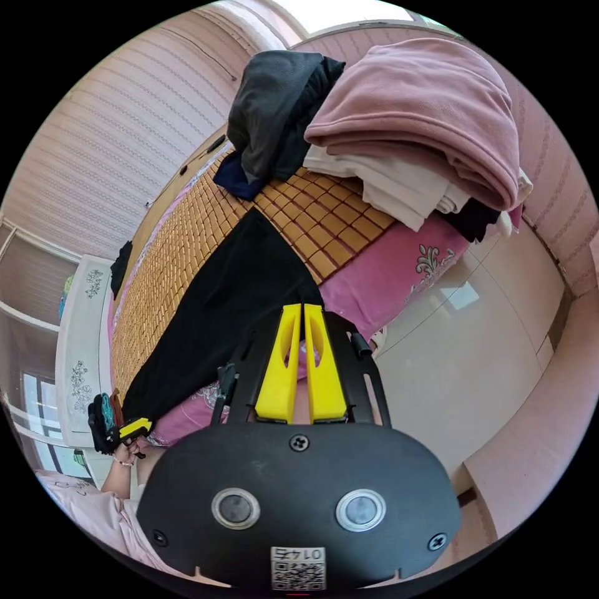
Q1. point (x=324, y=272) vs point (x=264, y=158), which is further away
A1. Point (x=264, y=158).

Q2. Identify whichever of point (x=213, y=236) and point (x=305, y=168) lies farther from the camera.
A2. Point (x=213, y=236).

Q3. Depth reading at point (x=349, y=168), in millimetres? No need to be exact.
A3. 198 mm.

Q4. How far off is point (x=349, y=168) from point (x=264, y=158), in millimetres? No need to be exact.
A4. 236 mm.

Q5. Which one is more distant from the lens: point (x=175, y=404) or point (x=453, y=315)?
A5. Point (x=453, y=315).

